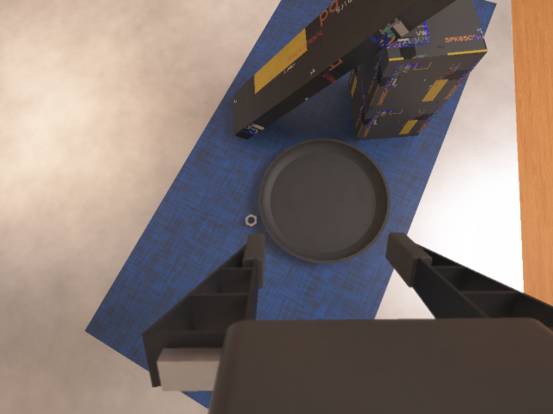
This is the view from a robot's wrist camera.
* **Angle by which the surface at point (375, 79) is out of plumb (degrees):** 0°
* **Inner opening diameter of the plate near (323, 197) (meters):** 0.141 meters
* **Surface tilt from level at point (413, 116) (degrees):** 90°
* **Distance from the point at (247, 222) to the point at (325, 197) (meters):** 0.094 meters
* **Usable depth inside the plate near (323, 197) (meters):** 0.010 meters
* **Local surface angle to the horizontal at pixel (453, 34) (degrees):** 0°
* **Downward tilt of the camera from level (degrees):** 75°
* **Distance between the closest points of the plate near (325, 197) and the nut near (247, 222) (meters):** 0.007 meters
